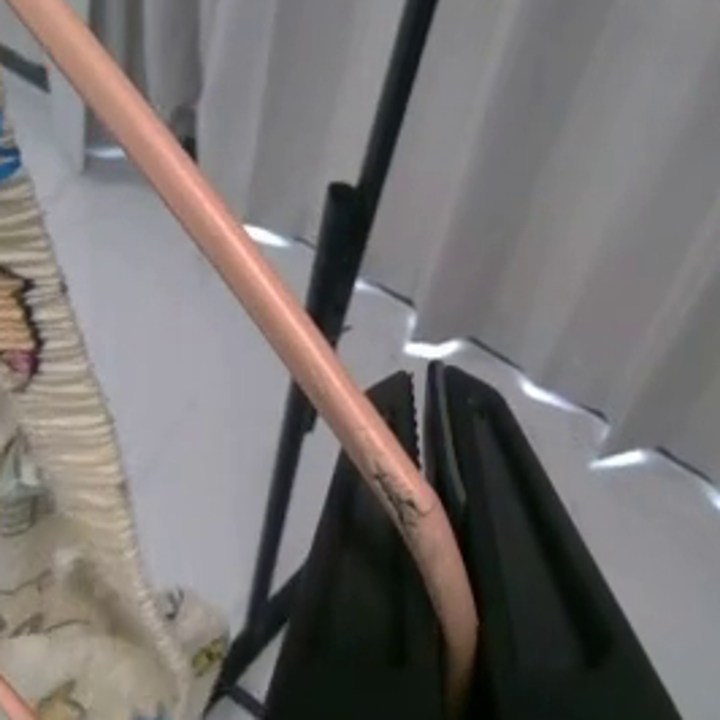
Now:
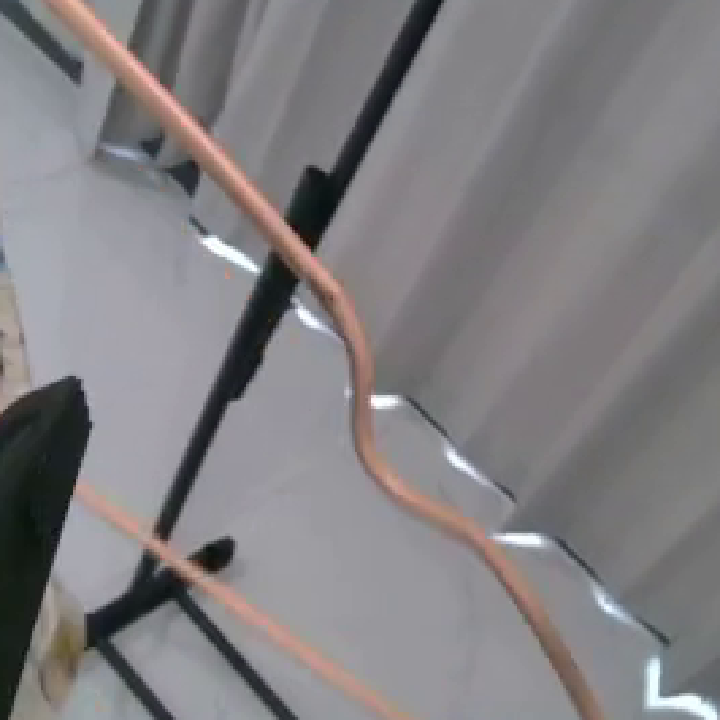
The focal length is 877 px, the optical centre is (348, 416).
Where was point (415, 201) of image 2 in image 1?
[431, 133]
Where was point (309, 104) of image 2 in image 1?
[293, 54]
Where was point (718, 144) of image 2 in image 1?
out of view
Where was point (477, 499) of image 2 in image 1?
[566, 427]
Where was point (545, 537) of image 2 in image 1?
[647, 451]
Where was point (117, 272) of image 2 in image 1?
[141, 284]
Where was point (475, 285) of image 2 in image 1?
[516, 207]
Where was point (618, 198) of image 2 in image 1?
[657, 81]
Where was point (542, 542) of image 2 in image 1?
[645, 457]
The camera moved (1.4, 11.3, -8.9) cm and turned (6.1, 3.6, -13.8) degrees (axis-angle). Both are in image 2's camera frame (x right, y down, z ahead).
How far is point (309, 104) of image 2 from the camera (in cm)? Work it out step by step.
In image 1: (293, 54)
Lens distortion: small
Without the rotation = (293, 54) rotated by (-6.1, -3.6, 13.8) degrees = (315, 148)
Shift in y = 148 - 104 = 44 px
Pixels from centre = 148 - 416 = -268 px
Depth = (focal length * move down - pixels from centre * move ahead) / shift = (877 * 11.3 - (-268) * (-8.9)) / 44 = (9910.1 - 2385.2) / 44 = 7524.9 / 44 = 171.0 cm
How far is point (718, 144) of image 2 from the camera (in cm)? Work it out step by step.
In image 1: out of view, so can't triangulate
Depth: about 127.1 cm
